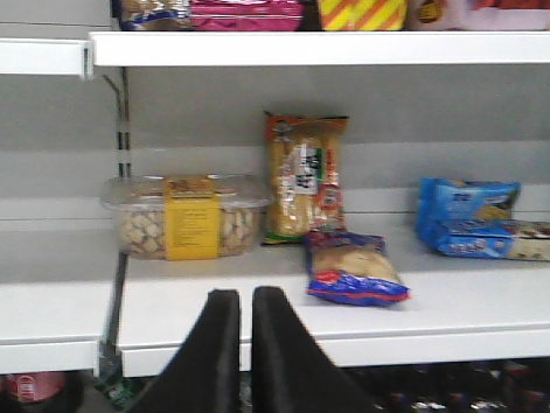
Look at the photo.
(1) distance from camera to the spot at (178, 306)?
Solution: 67.2 centimeters or so.
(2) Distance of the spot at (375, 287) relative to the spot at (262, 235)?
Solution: Looks like 23.6 centimeters.
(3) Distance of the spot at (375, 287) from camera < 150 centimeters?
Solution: Yes.
